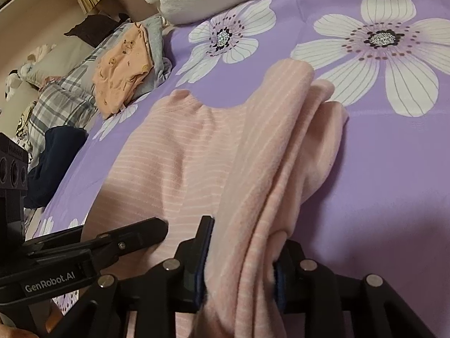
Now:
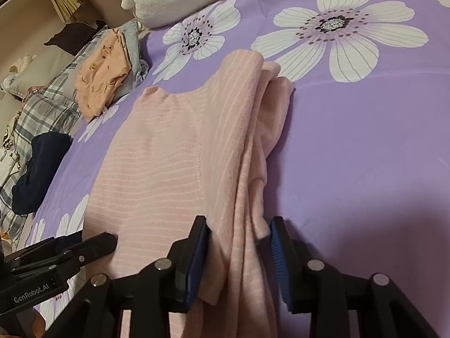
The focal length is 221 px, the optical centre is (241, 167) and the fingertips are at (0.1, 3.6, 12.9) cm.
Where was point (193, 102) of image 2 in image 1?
[231, 121]
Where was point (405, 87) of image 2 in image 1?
out of view
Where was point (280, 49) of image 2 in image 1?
[327, 61]
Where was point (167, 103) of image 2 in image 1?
[200, 115]
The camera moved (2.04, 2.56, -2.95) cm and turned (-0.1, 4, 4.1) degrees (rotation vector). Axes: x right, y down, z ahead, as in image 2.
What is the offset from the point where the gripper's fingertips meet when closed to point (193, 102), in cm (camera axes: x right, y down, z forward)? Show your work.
Match in image 1: (231, 121)
Lens distortion: too large to triangulate
Estimated depth: about 20.7 cm
Right of the camera: about -4.7 cm
Down from the camera: about -6.5 cm
Offset = (right, down, depth) - fingertips = (-4.7, -6.5, 20.7) - (0.1, 3.6, 12.9) = (-4.8, -10.1, 7.8) cm
Would closing now pinch that exact spot? no
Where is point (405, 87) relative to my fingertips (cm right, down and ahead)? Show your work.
Match in image 1: out of view, so can't triangulate
Estimated depth: about 13.0 cm
Right of the camera: about 12.9 cm
Down from the camera: about -6.3 cm
Offset = (right, down, depth) - fingertips = (12.9, -6.3, 13.0) - (0.1, 3.6, 12.9) = (12.8, -9.9, 0.1) cm
Would closing now pinch that exact spot? no
